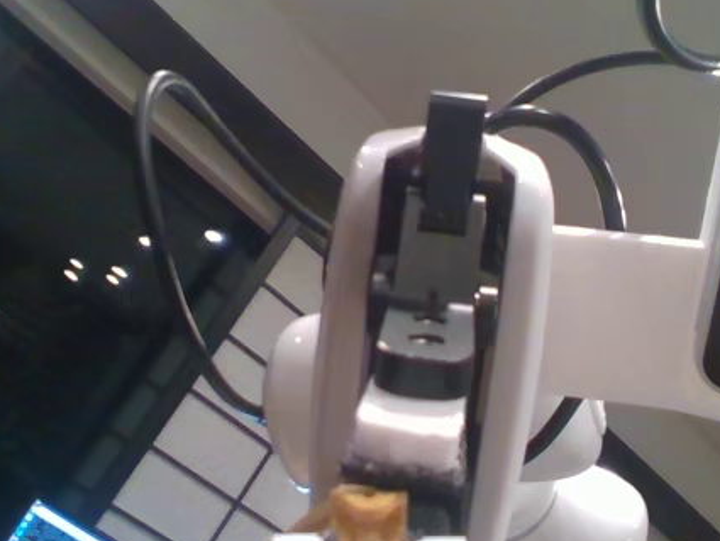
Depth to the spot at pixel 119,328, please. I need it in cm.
297.7 cm.
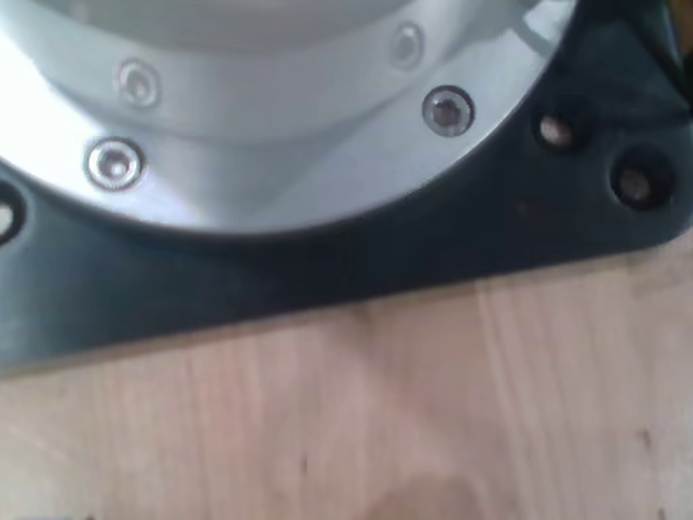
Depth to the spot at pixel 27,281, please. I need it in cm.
18.1 cm.
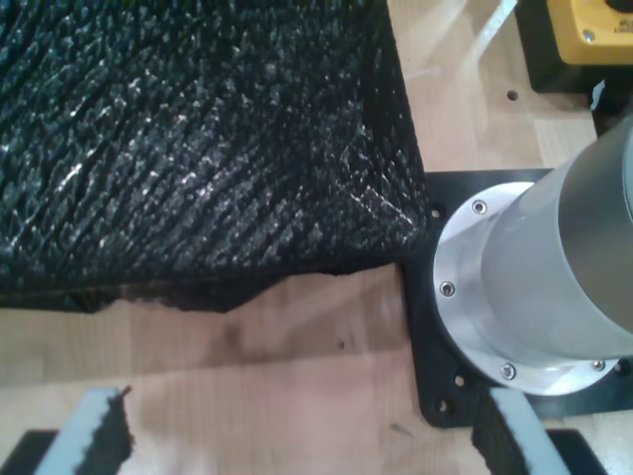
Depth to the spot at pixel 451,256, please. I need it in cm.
34.4 cm.
